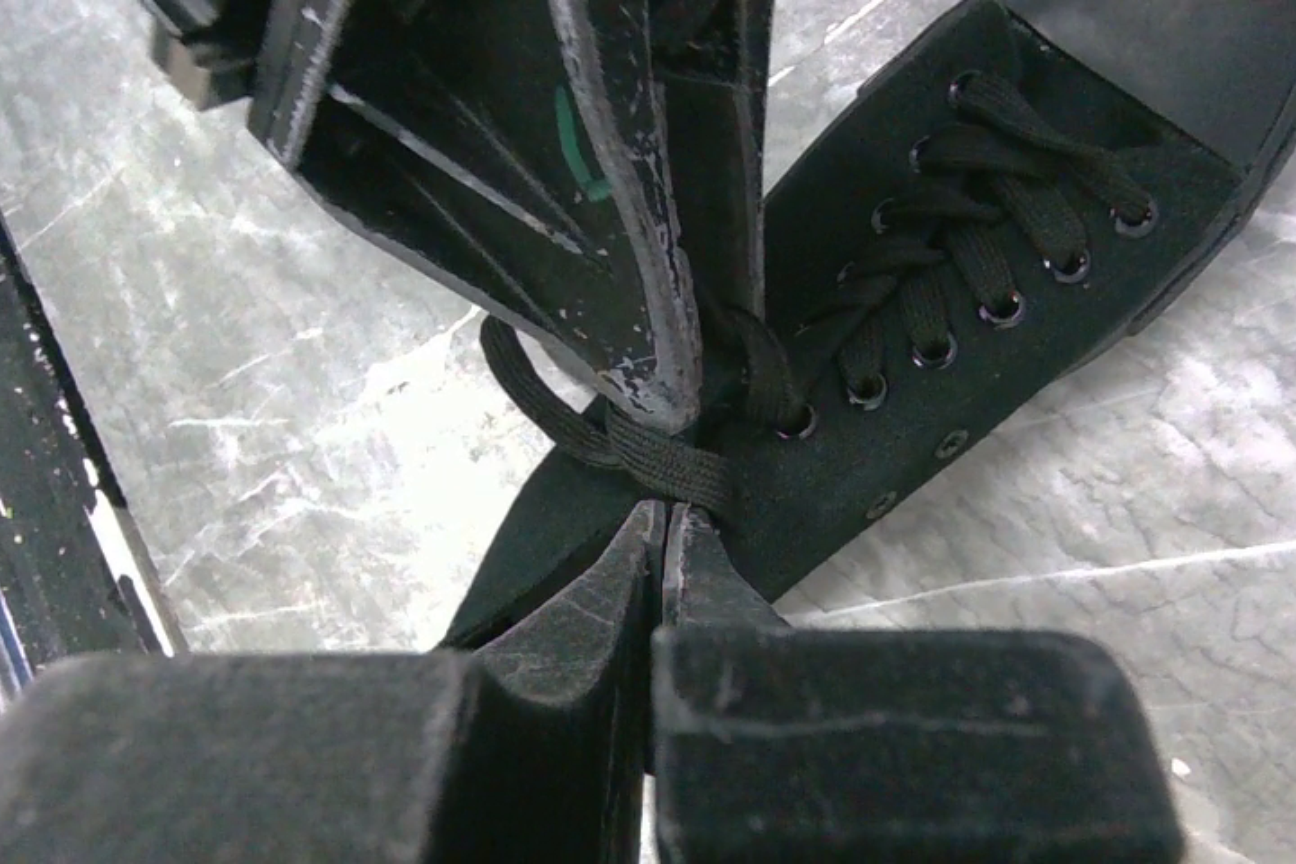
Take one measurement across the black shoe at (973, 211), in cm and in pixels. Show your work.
Actual size: about 8.5 cm
Endpoints: (863, 86), (1097, 353)
Size in pixels = sqrt((1097 - 863)^2 + (353 - 86)^2) = 355 px
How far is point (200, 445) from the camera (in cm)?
27.5
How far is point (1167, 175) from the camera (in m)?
0.158
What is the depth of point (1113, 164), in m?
0.155
